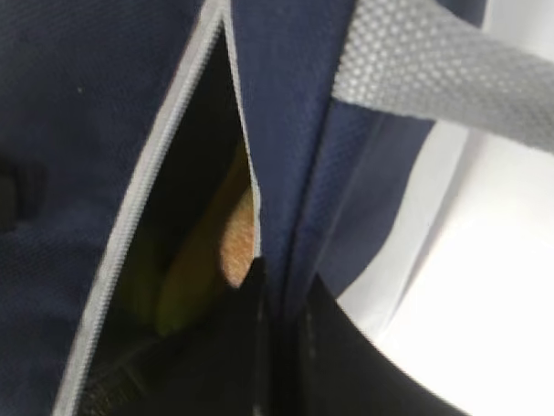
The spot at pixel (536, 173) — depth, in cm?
26.4

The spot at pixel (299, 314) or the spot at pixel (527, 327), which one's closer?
spot at pixel (299, 314)

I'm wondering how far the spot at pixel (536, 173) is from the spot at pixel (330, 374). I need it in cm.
24.7

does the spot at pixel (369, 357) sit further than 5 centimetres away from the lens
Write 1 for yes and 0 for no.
1

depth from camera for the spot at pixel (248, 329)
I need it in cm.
8.4

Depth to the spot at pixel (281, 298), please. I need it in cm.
9.7

